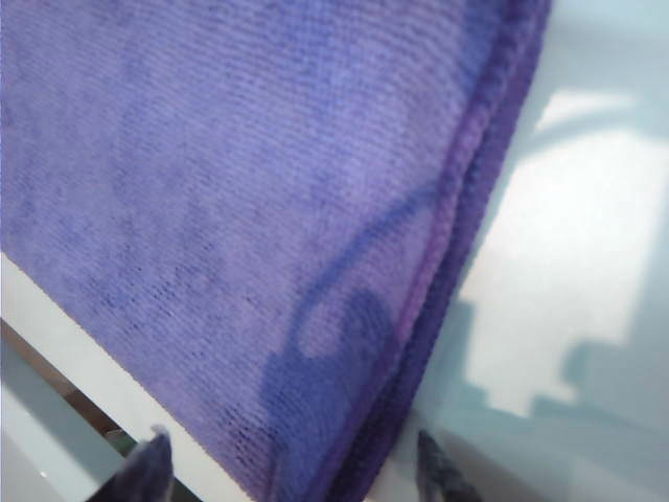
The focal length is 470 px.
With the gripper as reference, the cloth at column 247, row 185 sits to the left.
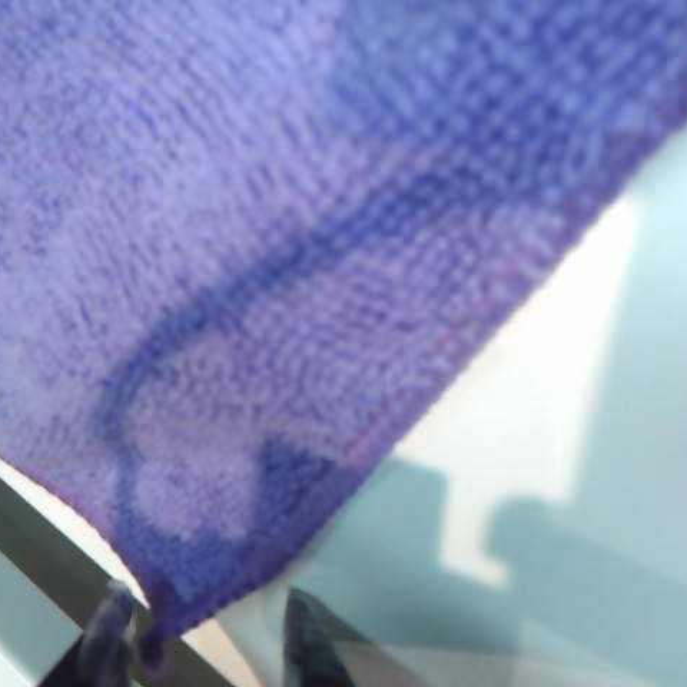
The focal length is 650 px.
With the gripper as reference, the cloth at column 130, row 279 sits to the left.
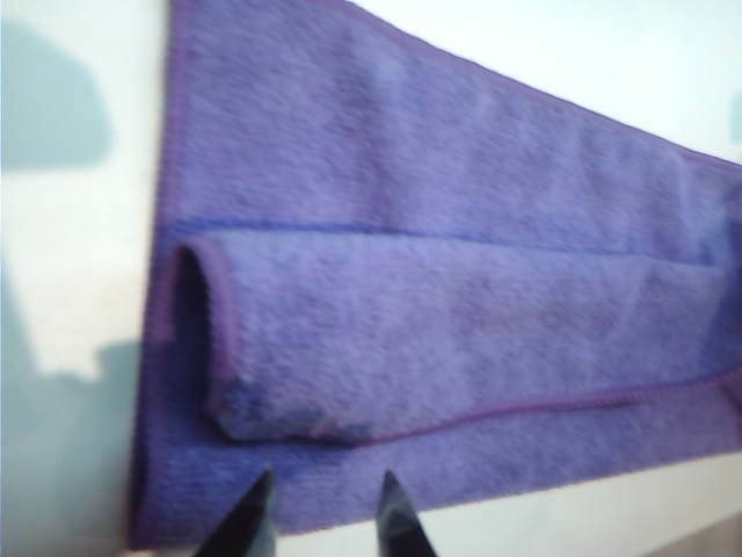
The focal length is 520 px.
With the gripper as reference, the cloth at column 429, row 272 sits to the right.
